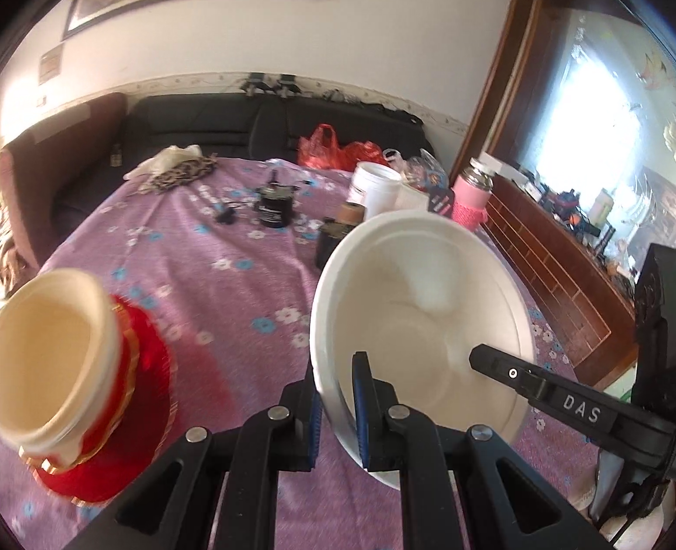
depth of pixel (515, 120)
42.4 in
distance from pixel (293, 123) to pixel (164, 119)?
29.5 in
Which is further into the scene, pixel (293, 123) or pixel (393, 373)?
pixel (293, 123)
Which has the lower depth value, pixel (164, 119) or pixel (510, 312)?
pixel (510, 312)
